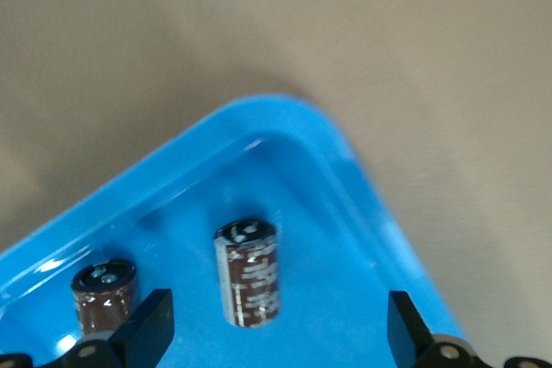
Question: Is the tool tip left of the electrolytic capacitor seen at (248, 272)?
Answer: nope

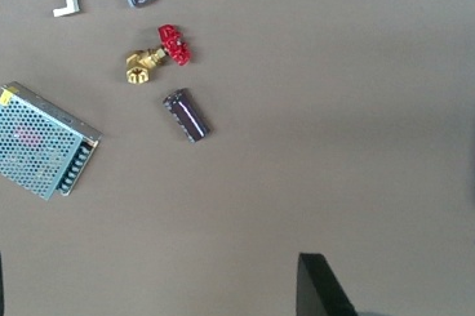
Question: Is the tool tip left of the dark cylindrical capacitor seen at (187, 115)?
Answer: yep

